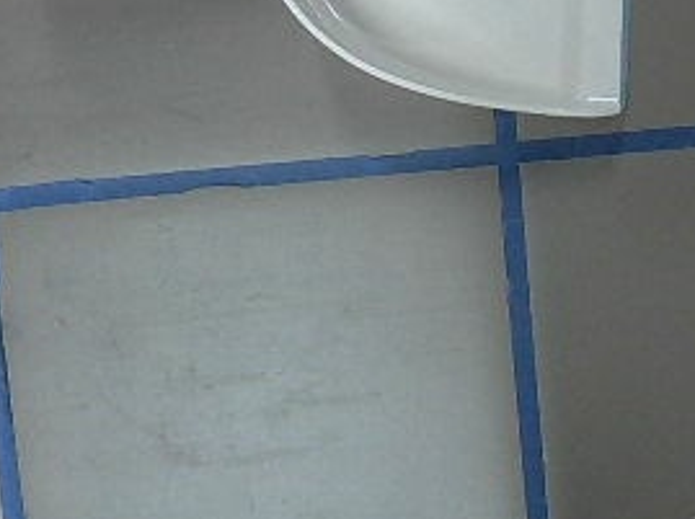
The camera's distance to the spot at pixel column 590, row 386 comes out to 543 millimetres.
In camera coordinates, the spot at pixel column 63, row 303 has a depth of 562 millimetres.
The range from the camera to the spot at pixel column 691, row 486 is 541 millimetres.
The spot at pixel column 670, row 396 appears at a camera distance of 539 millimetres.
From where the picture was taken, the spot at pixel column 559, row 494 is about 547 millimetres away.
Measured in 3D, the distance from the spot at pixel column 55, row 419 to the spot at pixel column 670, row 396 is 281 millimetres.
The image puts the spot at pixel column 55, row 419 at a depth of 566 millimetres.
